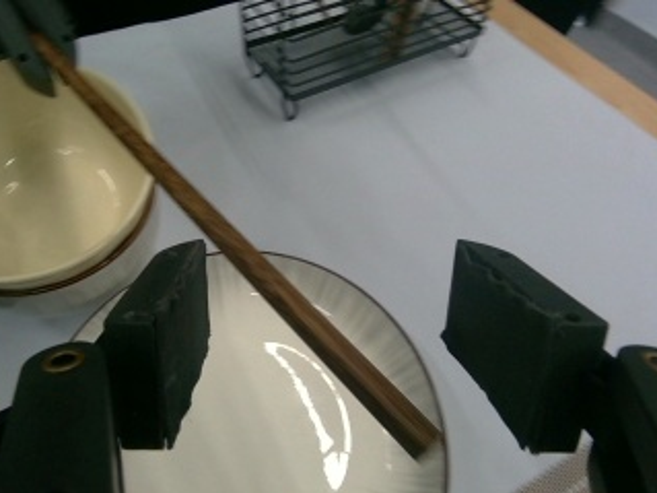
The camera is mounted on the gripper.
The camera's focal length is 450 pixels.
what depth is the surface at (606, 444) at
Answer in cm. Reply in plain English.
The range from the camera to the surface at (606, 444) is 6.9 cm.
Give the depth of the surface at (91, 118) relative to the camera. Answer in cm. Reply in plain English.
The surface at (91, 118) has a depth from the camera of 23.6 cm.
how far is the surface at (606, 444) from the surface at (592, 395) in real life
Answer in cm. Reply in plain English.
The distance of the surface at (592, 395) from the surface at (606, 444) is about 0.7 cm.
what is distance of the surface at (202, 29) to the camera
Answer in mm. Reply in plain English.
The surface at (202, 29) appears at a camera distance of 425 mm.
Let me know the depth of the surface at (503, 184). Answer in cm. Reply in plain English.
The distance between the lens and the surface at (503, 184) is 34.4 cm.
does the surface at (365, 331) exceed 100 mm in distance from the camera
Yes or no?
yes
